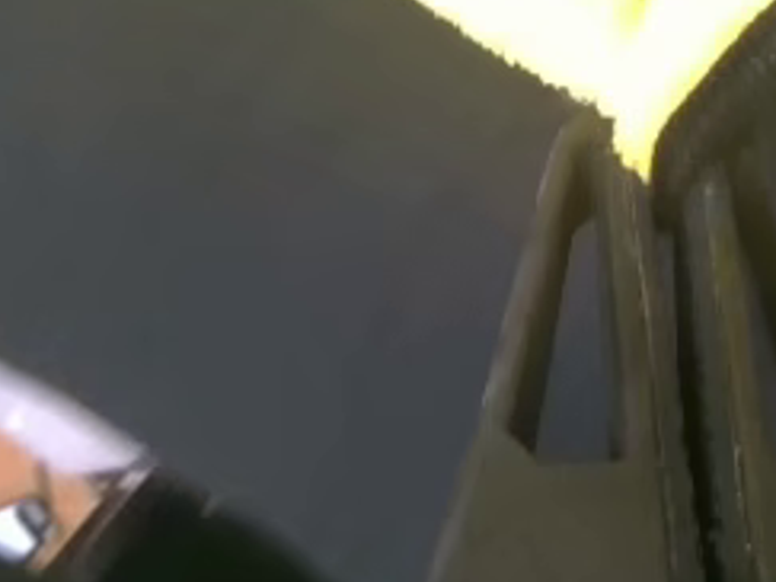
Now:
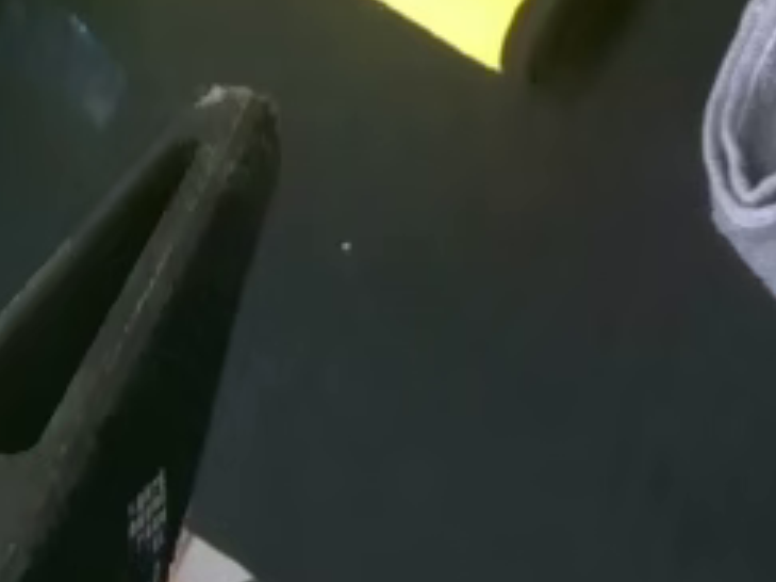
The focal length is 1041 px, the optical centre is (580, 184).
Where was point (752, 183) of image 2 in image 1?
out of view
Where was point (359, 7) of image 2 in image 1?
out of view
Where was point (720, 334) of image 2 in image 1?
out of view
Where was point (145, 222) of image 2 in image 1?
on the gripper
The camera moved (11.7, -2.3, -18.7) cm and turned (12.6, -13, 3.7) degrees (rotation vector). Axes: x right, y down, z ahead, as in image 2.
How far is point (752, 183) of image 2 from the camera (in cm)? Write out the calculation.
Same point in image 1: out of view, so can't triangulate
Depth by eye ≈ 24.6 cm
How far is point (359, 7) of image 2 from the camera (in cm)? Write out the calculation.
Same point in image 1: out of view, so can't triangulate
Depth by eye ≈ 34.3 cm
